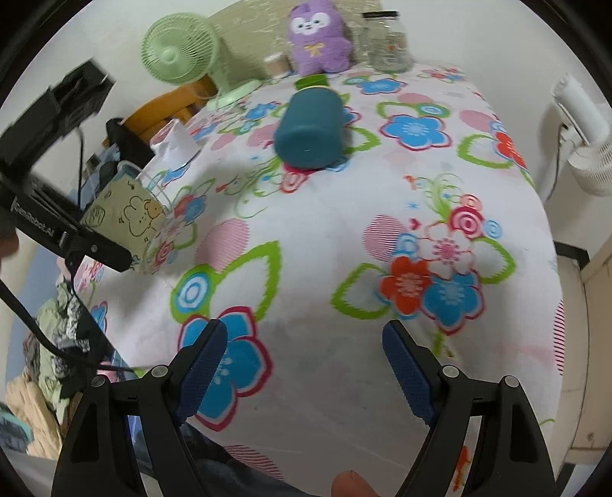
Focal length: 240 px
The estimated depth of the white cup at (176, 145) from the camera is 29.9 cm.
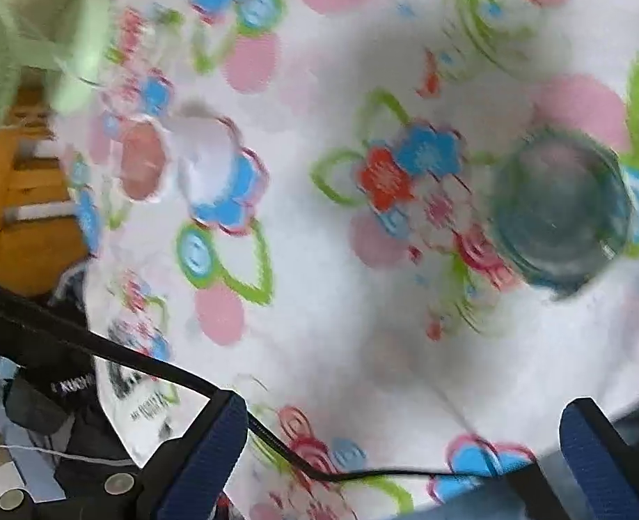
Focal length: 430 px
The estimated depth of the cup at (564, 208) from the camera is 13.5 cm.
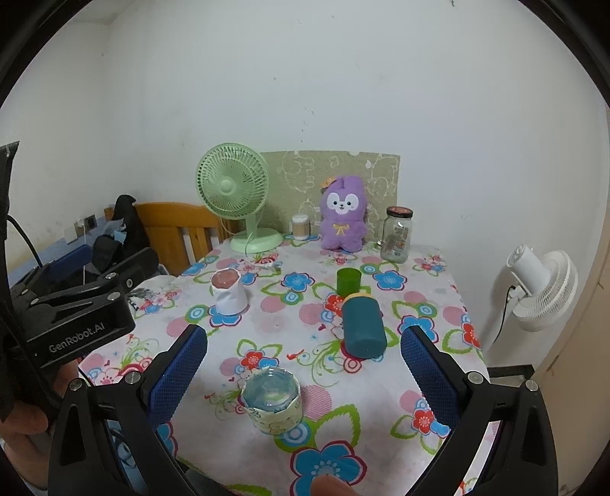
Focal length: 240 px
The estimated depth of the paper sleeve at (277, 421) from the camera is 20.7 cm.
